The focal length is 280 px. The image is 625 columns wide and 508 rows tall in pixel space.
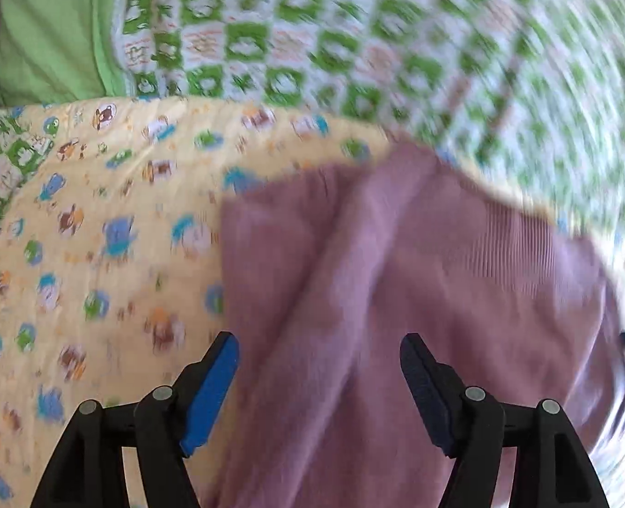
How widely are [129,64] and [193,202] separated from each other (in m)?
0.224

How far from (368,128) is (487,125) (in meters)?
0.157

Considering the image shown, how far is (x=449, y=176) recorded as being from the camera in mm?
248

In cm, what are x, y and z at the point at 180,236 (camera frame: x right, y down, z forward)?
(-10.1, -1.4, 20.1)

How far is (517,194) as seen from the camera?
0.292 meters

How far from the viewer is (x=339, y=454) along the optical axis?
0.144 metres

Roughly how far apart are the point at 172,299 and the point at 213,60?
0.250 m

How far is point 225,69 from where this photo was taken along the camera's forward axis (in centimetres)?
25.5

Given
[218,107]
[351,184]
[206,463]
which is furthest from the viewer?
[218,107]

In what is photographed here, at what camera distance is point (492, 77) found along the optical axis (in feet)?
0.715

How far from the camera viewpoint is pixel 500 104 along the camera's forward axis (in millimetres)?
244

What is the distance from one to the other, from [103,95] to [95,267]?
222mm

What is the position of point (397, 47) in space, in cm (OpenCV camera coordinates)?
(8.4, -20.9, 22.0)

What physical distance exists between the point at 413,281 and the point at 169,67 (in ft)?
1.114

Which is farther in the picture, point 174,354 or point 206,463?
point 174,354

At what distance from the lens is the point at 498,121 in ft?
0.866

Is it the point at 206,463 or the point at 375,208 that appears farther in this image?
the point at 375,208

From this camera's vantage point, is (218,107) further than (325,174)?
Yes

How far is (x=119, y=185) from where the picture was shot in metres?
0.204

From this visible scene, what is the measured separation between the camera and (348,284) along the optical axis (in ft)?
0.533

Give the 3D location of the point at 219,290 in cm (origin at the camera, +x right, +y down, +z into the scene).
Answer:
(-6.7, 2.6, 19.4)

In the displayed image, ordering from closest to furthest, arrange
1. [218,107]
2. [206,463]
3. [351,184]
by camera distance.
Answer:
[206,463] → [351,184] → [218,107]

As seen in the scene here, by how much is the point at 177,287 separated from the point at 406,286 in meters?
0.167
